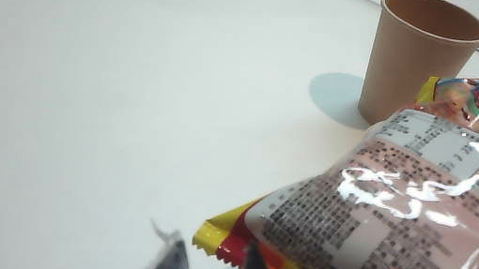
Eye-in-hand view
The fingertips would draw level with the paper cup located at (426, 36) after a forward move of 19.6 centimetres.
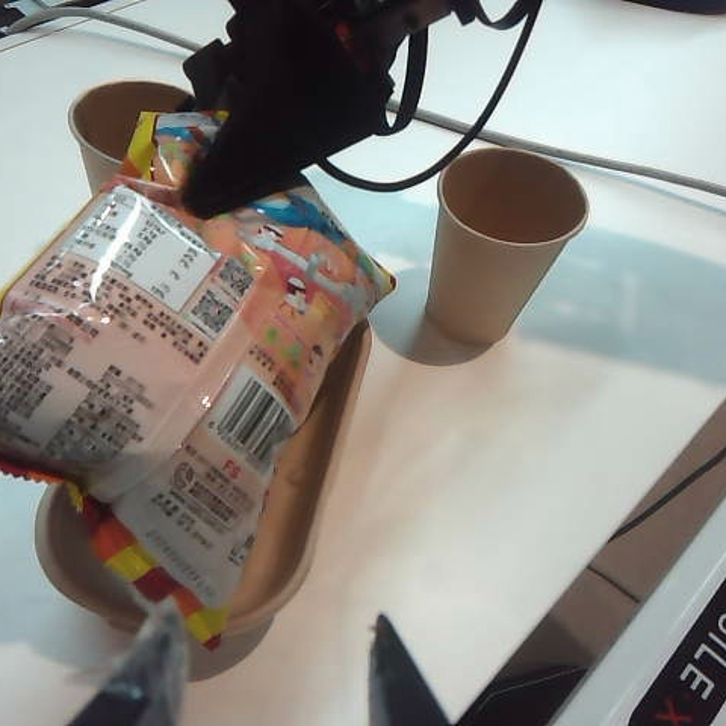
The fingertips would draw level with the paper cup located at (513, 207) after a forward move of 31.7 centimetres.
